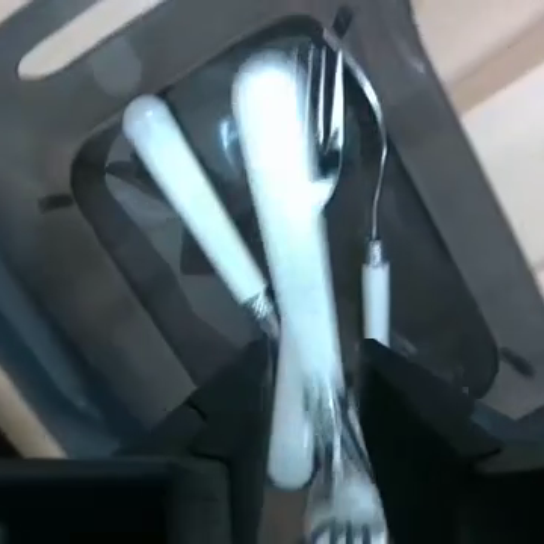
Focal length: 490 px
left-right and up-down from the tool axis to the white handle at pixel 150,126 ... left 54 millimeters and up 46 millimeters
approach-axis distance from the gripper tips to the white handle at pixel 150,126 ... 93 millimeters
